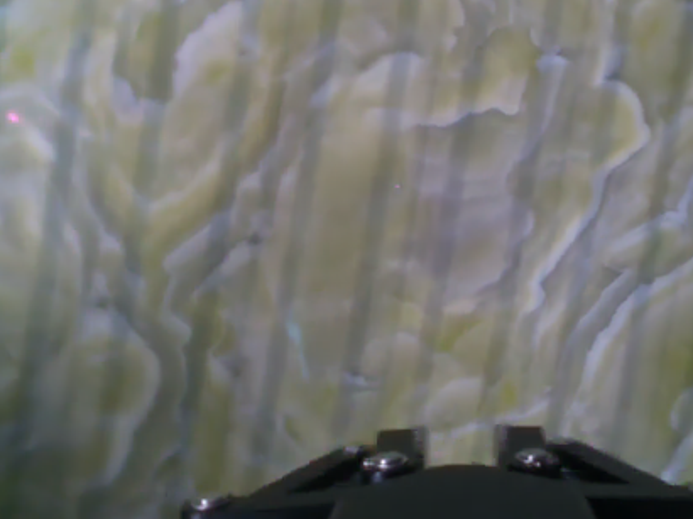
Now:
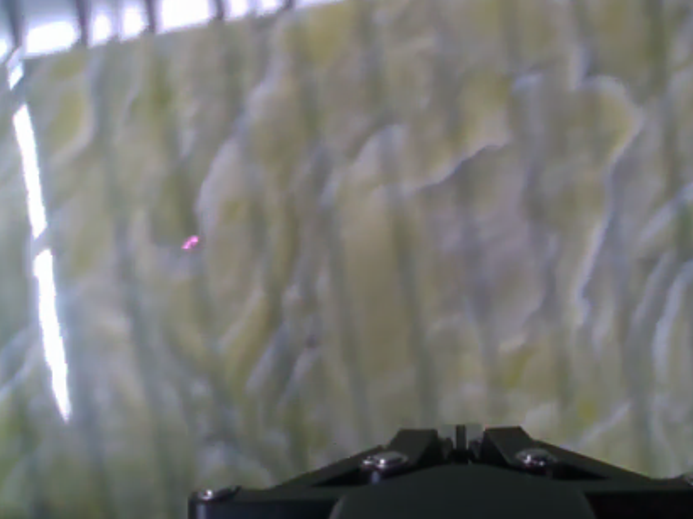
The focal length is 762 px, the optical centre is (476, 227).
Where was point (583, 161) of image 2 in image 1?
[582, 156]
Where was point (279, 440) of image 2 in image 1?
[181, 329]
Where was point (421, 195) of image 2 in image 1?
[418, 132]
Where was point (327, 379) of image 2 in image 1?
[253, 284]
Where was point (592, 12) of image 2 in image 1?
[635, 23]
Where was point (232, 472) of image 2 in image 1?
[116, 348]
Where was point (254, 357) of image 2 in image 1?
[181, 235]
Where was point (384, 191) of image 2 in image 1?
[382, 115]
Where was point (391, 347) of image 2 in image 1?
[333, 272]
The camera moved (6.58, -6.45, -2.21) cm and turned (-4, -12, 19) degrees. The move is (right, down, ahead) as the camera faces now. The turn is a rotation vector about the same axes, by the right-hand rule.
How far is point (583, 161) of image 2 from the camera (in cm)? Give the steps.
Match in image 1: (582, 156)
Lens distortion: small
Without the rotation = (582, 156) rotated by (4, 12, -19) degrees = (711, 38)
Parallax in x = 711 - 583 = 128 px
Pixels from centre = 711 - 476 = 235 px
Depth = (focal length * move right - pixels from centre * move ahead) / parallax = (762 * 6.58 - 235 * (-2.21)) / 128 = (5013.96 - (-519.35)) / 128 = 5533.31 / 128 = 43.2 cm
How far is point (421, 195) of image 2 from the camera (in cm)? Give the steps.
Match in image 1: (418, 132)
Lens distortion: small
Without the rotation = (418, 132) rotated by (4, 12, -19) degrees = (538, 76)
Parallax in y = 76 - 195 = -119 px
Pixels from centre = 76 - 227 = -151 px
Depth = (focal length * move down - pixels from centre * move ahead) / parallax = (762 * (-6.45) - (-151) * (-2.21)) / (-119) = (-4914.9 - 333.71) / (-119) = -5248.61 / (-119) = 44.1 cm
